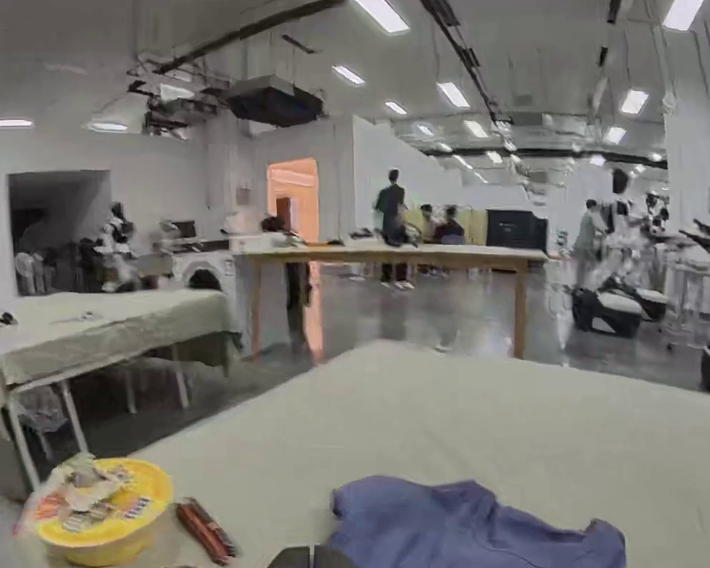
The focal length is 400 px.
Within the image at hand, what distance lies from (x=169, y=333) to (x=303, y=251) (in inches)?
36.75

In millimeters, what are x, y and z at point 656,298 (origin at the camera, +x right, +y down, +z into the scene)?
(3473, -30, 3915)

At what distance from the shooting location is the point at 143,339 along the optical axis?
1.404 metres

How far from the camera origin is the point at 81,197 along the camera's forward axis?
6013mm

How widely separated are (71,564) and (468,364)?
1.026 meters

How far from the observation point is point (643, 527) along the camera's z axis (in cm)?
38.0

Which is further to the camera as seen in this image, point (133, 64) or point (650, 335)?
point (133, 64)

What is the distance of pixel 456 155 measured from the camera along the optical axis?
25.660 feet

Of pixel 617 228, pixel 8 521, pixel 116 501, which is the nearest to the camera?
pixel 116 501

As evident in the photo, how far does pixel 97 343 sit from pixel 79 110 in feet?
20.942

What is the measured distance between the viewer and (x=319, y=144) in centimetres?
730.6

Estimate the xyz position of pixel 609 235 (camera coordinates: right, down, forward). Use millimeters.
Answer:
(2372, -564, 3383)

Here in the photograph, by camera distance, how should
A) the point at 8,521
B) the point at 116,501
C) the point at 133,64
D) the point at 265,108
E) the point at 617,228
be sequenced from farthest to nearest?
the point at 265,108
the point at 133,64
the point at 617,228
the point at 8,521
the point at 116,501

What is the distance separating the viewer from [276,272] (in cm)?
279.8

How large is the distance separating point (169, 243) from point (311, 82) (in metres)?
5.756

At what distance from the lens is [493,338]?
11.038 ft

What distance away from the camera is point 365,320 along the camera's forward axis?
13.450 ft

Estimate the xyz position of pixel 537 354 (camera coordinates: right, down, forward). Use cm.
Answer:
(137.8, 47.0, 284.3)

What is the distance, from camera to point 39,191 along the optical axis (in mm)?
5336

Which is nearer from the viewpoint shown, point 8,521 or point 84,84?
point 8,521

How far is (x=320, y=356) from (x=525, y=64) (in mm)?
7141

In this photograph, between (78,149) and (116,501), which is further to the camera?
(78,149)

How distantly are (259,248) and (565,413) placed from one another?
2071 millimetres
